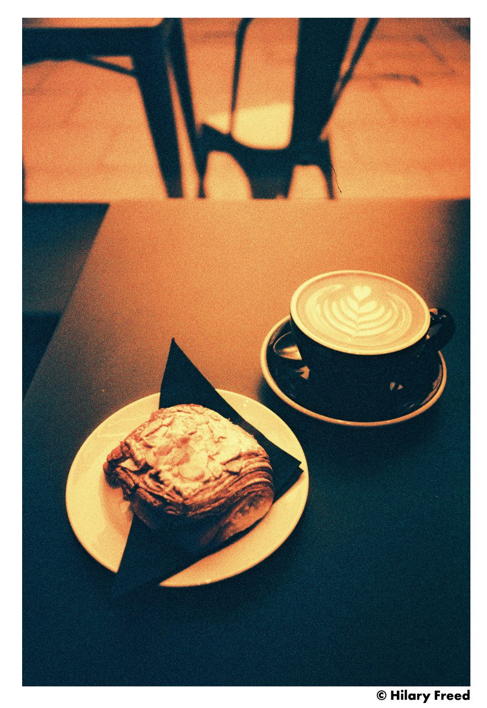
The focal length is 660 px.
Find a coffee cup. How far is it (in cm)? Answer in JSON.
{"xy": [364, 336], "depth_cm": 56.9}
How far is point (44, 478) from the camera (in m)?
0.554
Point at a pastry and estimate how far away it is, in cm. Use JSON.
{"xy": [192, 475], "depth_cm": 48.0}
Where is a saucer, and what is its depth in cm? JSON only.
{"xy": [324, 409], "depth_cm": 57.0}
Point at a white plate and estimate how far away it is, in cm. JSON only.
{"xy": [114, 513], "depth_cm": 49.3}
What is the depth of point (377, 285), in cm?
62.4
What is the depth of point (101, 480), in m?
0.514
